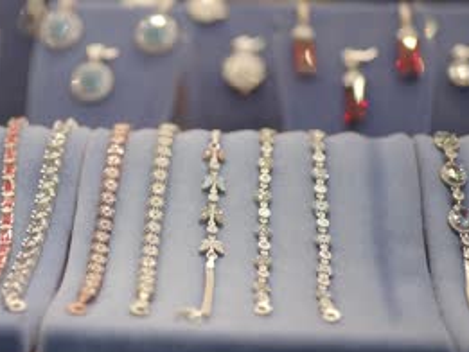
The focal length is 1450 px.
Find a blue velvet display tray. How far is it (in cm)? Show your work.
Pixel: (295, 322)
Endpoints: (65, 275), (457, 250)
Span in the image = sqrt((457 - 65)^2 + (275 - 250)^2) = 393 px
Physical span ≈ 26.5 cm
Distance from the camera = focal length * physical span / span in the image = 1450 * 26.5 / 393 = 97.8 cm
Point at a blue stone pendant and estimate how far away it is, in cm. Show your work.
Pixel: (94, 74)
Endpoints: (83, 101), (105, 47)
Span in the image = sqrt((105 - 83)^2 + (101 - 47)^2) = 58 px
Physical span ≈ 4.8 cm
Distance from the camera = focal length * physical span / span in the image = 1450 * 4.8 / 58 = 120.0 cm
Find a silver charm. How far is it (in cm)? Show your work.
Pixel: (245, 65)
Endpoints: (241, 94), (248, 36)
Span in the image = sqrt((248 - 241)^2 + (94 - 36)^2) = 58 px
Physical span ≈ 4.9 cm
Distance from the camera = focal length * physical span / span in the image = 1450 * 4.9 / 58 = 122.5 cm
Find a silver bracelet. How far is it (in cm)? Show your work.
Pixel: (38, 220)
Endpoints: (11, 311), (69, 119)
Span in the image = sqrt((69 - 11)^2 + (311 - 119)^2) = 201 px
Physical span ≈ 14.3 cm
Distance from the camera = focal length * physical span / span in the image = 1450 * 14.3 / 201 = 103.2 cm
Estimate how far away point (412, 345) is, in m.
0.91
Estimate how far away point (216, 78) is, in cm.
123.0
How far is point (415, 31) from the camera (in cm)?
119.4
